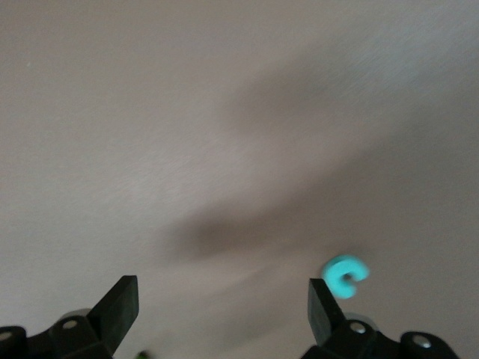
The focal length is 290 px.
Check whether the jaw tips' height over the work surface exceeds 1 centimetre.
Yes.
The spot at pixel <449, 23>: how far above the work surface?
0.0 centimetres.
